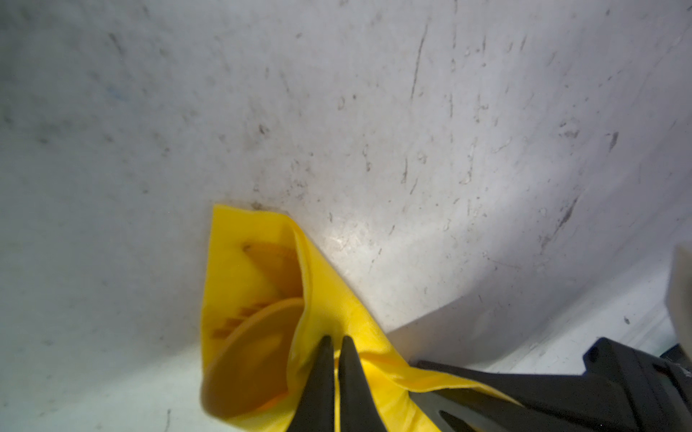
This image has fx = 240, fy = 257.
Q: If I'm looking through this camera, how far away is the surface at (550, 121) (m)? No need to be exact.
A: 0.10 m
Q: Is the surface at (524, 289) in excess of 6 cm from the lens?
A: yes
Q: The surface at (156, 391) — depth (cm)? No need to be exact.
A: 9 cm
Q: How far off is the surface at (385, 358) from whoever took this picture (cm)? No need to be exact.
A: 11 cm
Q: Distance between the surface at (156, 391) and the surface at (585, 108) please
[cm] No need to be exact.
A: 21 cm
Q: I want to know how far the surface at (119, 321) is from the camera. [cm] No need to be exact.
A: 8 cm
